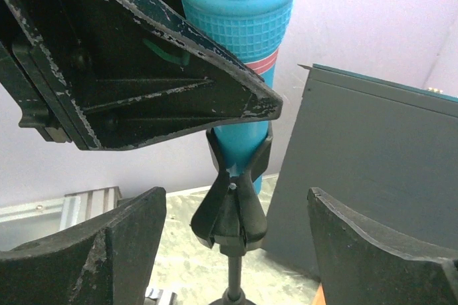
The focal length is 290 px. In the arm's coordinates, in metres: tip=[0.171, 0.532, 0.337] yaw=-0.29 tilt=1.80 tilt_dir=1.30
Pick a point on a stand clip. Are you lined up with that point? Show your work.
Stand clip: at (231, 213)
Going straight down, the gripper lands at: (235, 194)
Error right in the picture ≈ -0.002 m
Error up in the picture ≈ -0.002 m
Picture right, in the arm's axes = (cos(yaw), sin(yaw)) = (cos(-0.29), sin(-0.29)) = (0.958, -0.286)
Picture up, in the arm's axes = (-sin(yaw), cos(yaw)) = (0.286, 0.958)
Move = error right × picture right + error up × picture up = -0.002 × (0.958, -0.286) + (-0.002) × (0.286, 0.958) = (-0.002, -0.001) m
New position = tip + move = (0.171, 0.532) + (-0.002, -0.001) = (0.169, 0.531) m
Length of the move = √((-0.002)² + (-0.001)²) = 0.002 m
Lined up (within 0.02 m)? 0.002 < 0.02, so yes
